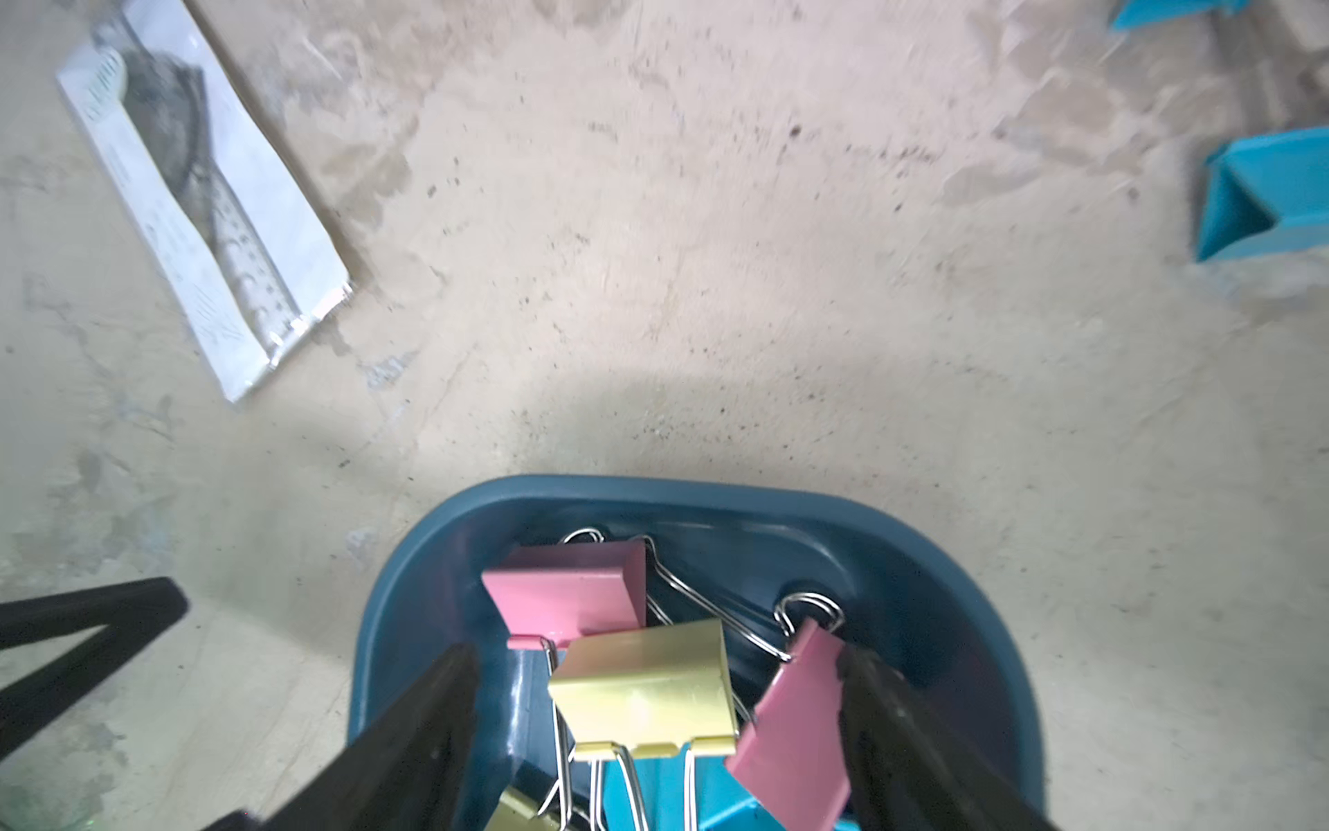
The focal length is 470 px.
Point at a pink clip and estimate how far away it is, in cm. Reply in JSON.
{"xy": [565, 593], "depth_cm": 15.1}
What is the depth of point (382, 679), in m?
0.127
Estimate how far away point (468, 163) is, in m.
0.210
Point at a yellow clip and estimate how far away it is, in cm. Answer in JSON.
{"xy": [639, 687], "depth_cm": 13.8}
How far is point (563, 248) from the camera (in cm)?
19.9
